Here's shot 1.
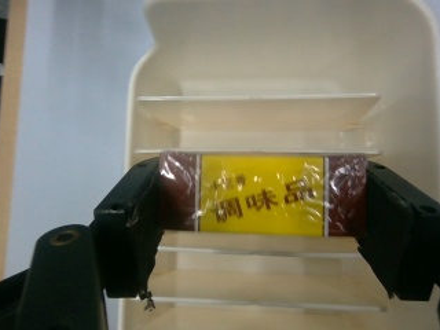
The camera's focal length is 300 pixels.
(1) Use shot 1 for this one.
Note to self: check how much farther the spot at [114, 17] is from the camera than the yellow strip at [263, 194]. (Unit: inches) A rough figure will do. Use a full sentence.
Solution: How much farther the spot at [114, 17] is than the yellow strip at [263, 194] from the camera: 6 inches.
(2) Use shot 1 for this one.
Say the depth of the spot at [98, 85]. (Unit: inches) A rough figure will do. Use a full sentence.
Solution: Looking through the camera, the spot at [98, 85] is about 9 inches away.
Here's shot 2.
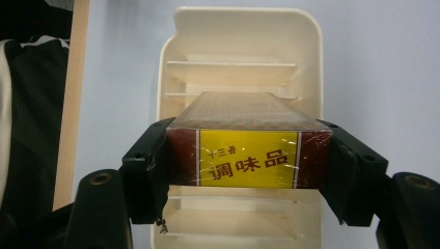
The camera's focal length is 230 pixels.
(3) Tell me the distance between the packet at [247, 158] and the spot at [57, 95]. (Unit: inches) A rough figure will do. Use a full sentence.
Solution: The segment joining the packet at [247, 158] and the spot at [57, 95] has a length of 13 inches.
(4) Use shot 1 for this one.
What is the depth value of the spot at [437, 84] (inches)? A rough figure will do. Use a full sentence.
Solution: The camera is separated from the spot at [437, 84] by 4 inches.
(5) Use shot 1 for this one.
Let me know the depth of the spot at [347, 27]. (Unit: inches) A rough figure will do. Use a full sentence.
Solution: The spot at [347, 27] lies at roughly 5 inches from the camera.
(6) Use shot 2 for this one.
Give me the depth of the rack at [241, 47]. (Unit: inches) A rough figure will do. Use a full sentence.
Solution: From the look of it, the rack at [241, 47] is 9 inches from the camera.
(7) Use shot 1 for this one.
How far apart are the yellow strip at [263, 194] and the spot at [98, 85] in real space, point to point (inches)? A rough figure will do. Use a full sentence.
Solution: The segment joining the yellow strip at [263, 194] and the spot at [98, 85] has a length of 8 inches.
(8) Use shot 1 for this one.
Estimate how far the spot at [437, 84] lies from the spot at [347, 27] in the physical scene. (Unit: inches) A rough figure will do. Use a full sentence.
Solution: The actual distance between the spot at [347, 27] and the spot at [437, 84] is close to 2 inches.
